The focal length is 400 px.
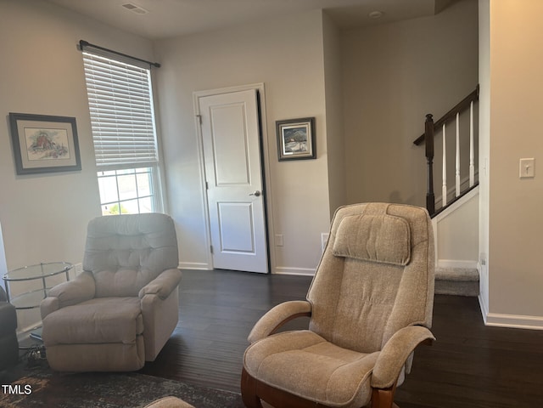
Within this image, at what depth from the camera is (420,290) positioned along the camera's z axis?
189 cm

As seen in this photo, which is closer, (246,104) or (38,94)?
(38,94)

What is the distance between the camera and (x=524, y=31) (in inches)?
102

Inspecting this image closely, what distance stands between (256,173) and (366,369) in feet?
9.84

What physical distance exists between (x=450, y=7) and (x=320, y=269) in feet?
11.9

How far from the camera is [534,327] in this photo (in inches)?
110

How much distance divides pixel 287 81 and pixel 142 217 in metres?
2.13

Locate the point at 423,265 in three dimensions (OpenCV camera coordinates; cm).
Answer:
(74, 30, 193)

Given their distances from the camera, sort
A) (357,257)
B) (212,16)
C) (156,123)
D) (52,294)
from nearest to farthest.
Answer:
(357,257), (52,294), (212,16), (156,123)

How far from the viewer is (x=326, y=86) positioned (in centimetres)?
412

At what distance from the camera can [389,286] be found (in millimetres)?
2064

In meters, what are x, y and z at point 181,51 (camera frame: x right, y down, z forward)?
(-1.05, -1.76, 4.59)

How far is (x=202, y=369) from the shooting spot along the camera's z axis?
2561 millimetres

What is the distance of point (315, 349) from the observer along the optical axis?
196cm

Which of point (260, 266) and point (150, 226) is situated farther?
point (260, 266)

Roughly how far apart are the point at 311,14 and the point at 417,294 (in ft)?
10.3

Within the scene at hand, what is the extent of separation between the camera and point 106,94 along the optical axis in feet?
13.3

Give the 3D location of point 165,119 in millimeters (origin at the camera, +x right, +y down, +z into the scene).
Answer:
(-1288, -1021, 4793)

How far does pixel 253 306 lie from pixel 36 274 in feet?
5.81

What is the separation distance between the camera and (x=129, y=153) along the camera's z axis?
4.36 m

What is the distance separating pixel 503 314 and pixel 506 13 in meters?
2.06

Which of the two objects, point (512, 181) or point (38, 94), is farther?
point (38, 94)

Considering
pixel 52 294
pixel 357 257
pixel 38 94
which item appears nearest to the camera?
pixel 357 257
